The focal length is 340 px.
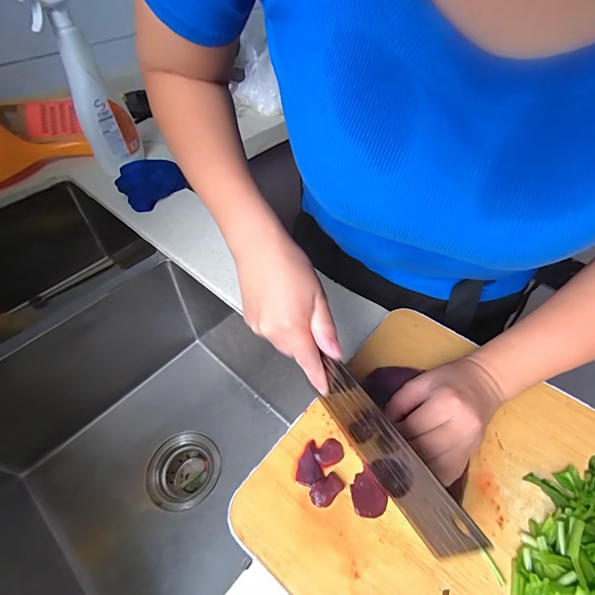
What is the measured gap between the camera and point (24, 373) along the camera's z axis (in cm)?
44.8

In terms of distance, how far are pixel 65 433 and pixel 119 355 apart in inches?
5.45

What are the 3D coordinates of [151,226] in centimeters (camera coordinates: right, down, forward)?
(-23.1, -11.2, 55.5)

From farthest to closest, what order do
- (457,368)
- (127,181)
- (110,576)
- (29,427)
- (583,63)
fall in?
(127,181) > (29,427) > (110,576) > (457,368) > (583,63)

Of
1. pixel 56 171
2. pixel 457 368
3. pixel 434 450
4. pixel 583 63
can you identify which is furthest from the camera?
pixel 56 171

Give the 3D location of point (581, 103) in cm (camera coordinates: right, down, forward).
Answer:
(12.5, -8.5, 15.3)

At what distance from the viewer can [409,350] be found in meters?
0.38

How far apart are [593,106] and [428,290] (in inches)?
9.94

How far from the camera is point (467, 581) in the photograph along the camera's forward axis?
24.4cm

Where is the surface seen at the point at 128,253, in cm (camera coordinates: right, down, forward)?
(-39.4, -10.2, 81.4)

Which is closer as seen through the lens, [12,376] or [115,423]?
[12,376]

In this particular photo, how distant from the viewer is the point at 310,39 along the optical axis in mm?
194

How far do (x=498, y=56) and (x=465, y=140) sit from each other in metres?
0.04

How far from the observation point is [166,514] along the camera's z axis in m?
0.47

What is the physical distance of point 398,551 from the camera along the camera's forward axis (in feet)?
0.85

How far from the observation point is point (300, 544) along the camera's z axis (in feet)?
0.86

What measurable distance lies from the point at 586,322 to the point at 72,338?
0.59 metres

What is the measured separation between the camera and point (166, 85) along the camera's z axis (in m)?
0.31

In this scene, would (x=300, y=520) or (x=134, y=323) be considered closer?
(x=300, y=520)

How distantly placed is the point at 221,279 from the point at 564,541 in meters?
0.43

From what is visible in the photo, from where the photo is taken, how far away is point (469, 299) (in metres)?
0.38

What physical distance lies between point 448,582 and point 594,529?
0.387 ft
